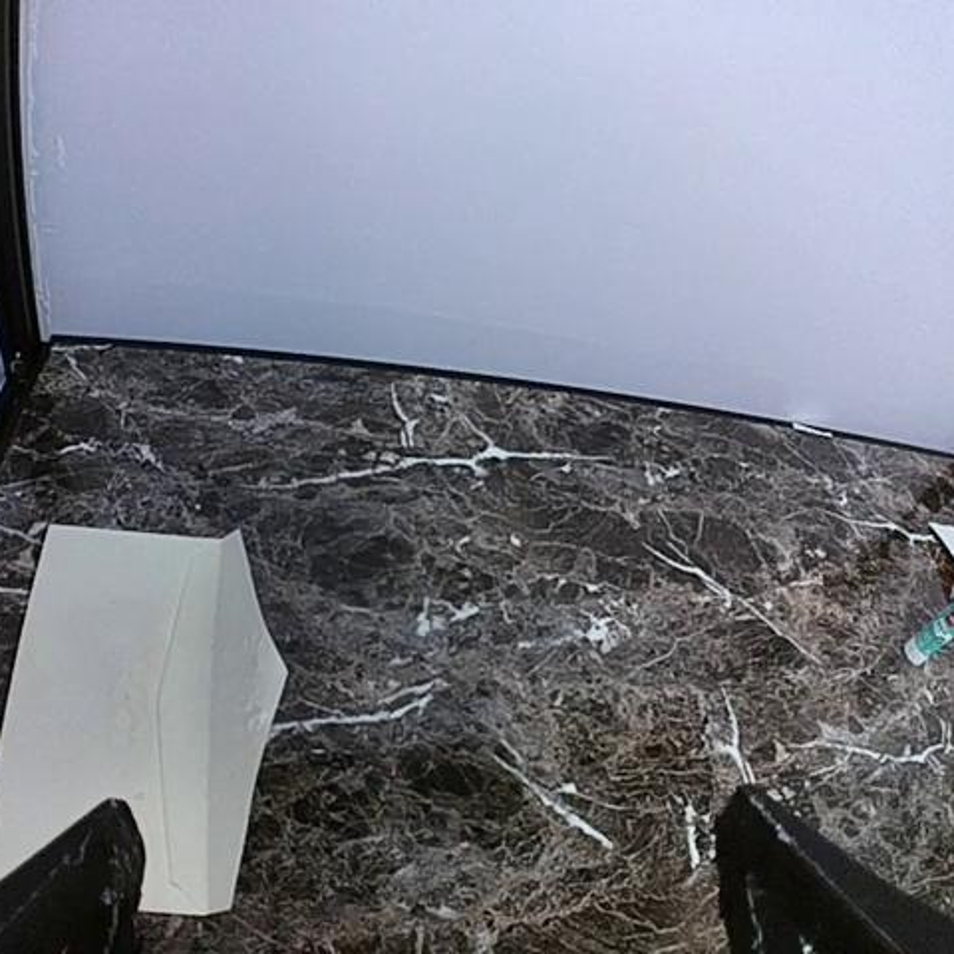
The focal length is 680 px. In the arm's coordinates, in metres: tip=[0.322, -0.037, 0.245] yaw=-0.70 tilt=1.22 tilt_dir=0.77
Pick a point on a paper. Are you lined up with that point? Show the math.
Paper: pixel (148, 666)
Going straight down, the gripper lands: below the picture
Error right in the picture ~ -0.092 m
Error up in the picture ~ 0.141 m
Picture right, in the arm's axes = (cos(yaw), sin(yaw)) = (cos(-0.70), sin(-0.70)) = (0.765, -0.644)
Picture up, in the arm's axes = (-sin(yaw), cos(yaw)) = (0.644, 0.765)
Move = error right * picture right + error up * picture up = -0.092 * (0.765, -0.644) + 0.141 * (0.644, 0.765) = (0.020, 0.167) m
Target = tip + move = (0.322, -0.037) + (0.020, 0.167) = (0.342, 0.130) m
Length of the move = sqrt(0.020**2 + 0.167**2) = 0.168 m
Lined up (within 0.02 m)? 0.168 >= 0.02, so no
